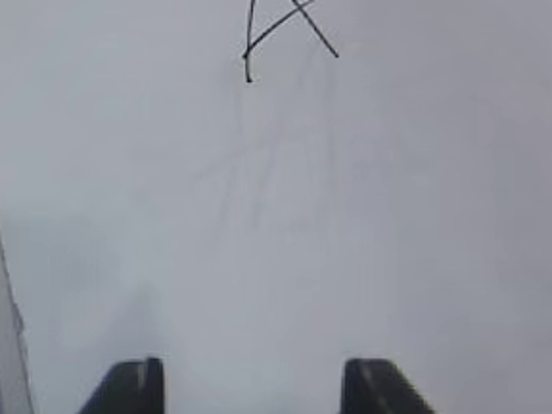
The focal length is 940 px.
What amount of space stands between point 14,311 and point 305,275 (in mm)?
112

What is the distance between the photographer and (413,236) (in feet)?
1.188

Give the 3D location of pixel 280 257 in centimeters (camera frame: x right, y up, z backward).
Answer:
(0.2, -1.9, -36.1)

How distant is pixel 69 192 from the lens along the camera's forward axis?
38.7cm

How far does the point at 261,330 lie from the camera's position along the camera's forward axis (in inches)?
13.51

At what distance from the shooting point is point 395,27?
0.430 m

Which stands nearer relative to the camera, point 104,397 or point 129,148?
point 104,397

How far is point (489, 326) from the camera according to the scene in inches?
13.28

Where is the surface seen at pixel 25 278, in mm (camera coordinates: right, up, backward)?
(-97, -28, -364)

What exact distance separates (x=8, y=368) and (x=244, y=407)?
0.290ft

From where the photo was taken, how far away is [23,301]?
358mm

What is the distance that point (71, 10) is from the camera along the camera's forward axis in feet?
1.490

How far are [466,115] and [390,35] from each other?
0.190 feet

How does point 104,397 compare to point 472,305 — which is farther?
point 472,305

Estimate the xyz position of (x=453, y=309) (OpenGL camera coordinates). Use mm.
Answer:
(63, -37, -343)

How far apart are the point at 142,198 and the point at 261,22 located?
0.364 ft

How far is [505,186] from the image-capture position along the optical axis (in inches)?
14.66

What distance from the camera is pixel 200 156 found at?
0.394 meters

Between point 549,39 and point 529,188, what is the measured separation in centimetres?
8.4

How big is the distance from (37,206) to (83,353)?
7.4 cm

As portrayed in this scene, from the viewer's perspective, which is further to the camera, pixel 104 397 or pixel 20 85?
pixel 20 85
